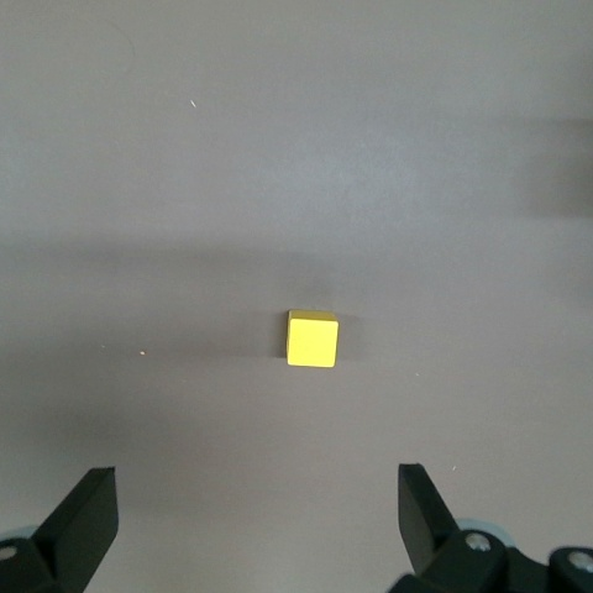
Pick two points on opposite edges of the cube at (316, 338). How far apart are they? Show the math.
Actual size ~ 5.3 cm
Opposite edges: (285, 337), (337, 340)
Size in the image = sqrt((337 - 285)**2 + (340 - 337)**2) = 52 px
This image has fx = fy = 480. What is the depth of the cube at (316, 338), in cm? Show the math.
Distance from the camera = focal length * actual size / size in the image = 480 * 5.3 / 52 = 48.9 cm
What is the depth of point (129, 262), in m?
0.52
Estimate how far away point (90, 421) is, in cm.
55.4
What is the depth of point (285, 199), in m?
0.51
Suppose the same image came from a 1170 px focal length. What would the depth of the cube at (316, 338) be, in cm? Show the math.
Distance from the camera = focal length * actual size / size in the image = 1170 * 5.3 / 52 = 119.2 cm
